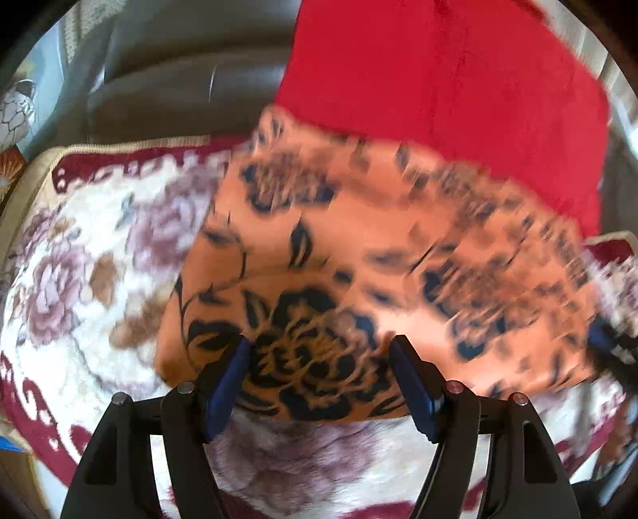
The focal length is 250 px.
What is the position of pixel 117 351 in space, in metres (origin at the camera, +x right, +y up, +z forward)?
(-0.153, -0.058, 0.132)

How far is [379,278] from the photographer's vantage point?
134mm

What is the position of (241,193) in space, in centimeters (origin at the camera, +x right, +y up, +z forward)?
(-5.5, 5.9, 16.4)

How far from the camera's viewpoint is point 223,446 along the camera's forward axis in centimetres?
11.5

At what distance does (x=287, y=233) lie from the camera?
0.487 ft

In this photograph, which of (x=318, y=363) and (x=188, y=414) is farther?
(x=318, y=363)

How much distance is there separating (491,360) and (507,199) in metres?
0.20

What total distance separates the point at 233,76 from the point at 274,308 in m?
0.35

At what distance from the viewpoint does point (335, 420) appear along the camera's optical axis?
107 millimetres

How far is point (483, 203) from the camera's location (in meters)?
0.20

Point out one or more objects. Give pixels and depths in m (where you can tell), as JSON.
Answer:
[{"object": "blanket", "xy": [80, 260]}, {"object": "red cushion", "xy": [458, 100], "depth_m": 0.272}, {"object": "cloth", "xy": [359, 272], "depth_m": 0.136}]

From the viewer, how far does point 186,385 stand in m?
0.07

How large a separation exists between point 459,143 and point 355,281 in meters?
0.35

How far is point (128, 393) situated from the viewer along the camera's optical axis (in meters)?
0.12

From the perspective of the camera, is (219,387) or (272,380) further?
(272,380)

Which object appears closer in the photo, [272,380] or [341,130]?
[272,380]

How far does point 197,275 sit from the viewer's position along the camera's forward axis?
0.437 feet

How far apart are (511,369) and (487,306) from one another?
0.05m
